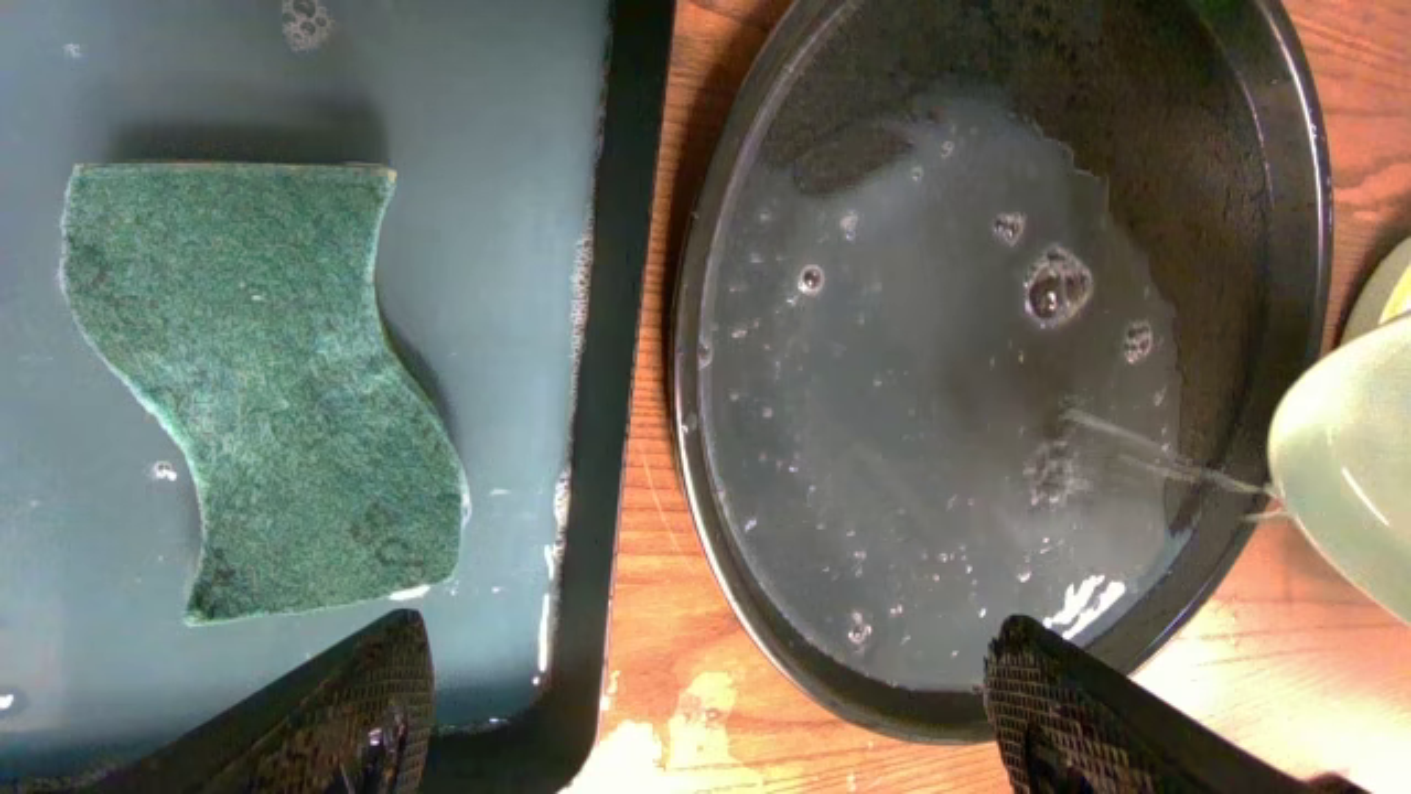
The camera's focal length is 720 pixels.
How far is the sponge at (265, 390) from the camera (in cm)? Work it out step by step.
True size ≈ 12.7 cm
Edge pixels: (213, 164), (316, 606)
Apparent size = √((316 - 213)² + (606 - 164)²) = 454 px
Depth = focal length × true size / apparent size = 720 × 12.7 / 454 = 20.1 cm
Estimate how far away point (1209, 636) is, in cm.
41.9
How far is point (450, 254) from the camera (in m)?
0.210
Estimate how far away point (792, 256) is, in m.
0.253
